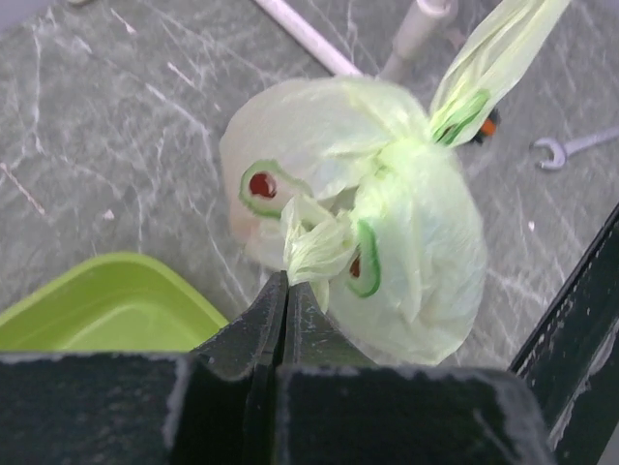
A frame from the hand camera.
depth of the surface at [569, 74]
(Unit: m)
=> 0.620m
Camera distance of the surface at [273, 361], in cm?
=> 7.9cm
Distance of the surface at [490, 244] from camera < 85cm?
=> yep
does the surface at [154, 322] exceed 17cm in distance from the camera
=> yep
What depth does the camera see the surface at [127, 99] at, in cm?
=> 49.9cm
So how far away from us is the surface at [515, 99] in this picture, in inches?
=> 23.2in
